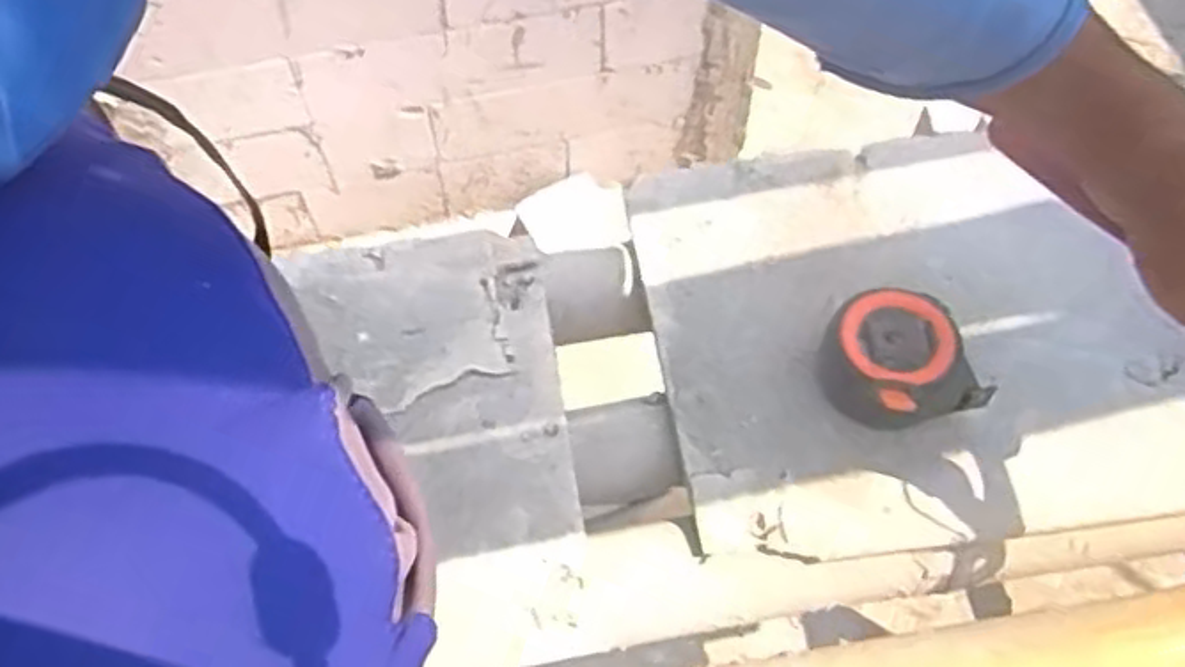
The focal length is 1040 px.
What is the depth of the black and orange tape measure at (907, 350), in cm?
54.5
